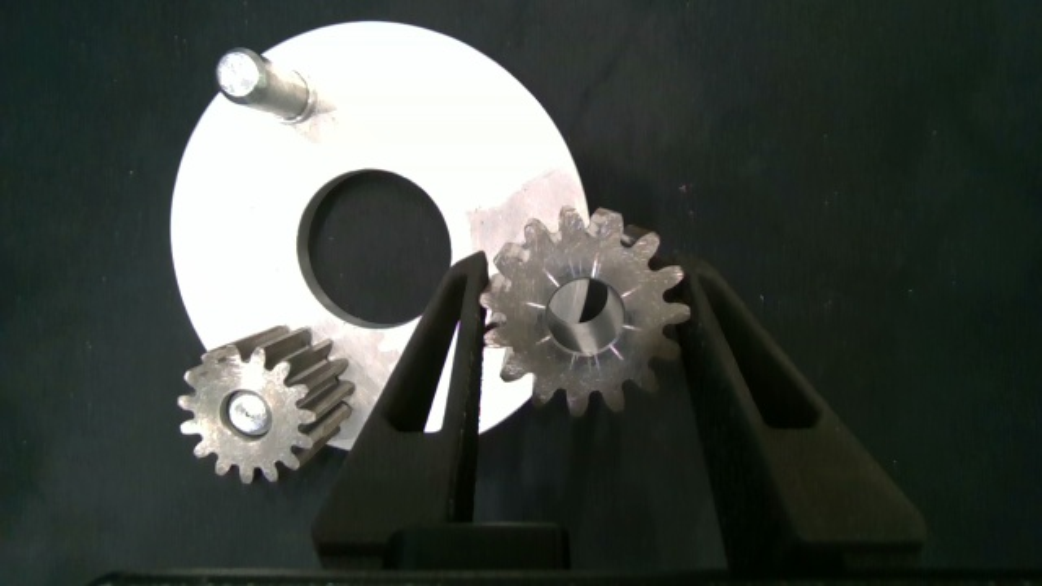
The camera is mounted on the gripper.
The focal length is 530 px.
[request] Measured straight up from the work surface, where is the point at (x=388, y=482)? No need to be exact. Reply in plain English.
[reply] Measured up from the work surface, the point at (x=388, y=482) is at 108 millimetres.
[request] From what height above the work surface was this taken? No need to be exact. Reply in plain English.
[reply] The lens's height over the work surface is 171 millimetres.
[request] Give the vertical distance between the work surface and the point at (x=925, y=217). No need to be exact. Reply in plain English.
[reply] The point at (x=925, y=217) is 0 millimetres above the work surface.
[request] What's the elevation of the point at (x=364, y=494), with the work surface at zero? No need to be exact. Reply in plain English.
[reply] The point at (x=364, y=494) is 109 millimetres above the work surface.
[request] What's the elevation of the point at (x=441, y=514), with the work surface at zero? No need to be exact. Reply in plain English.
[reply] The point at (x=441, y=514) is 111 millimetres above the work surface.
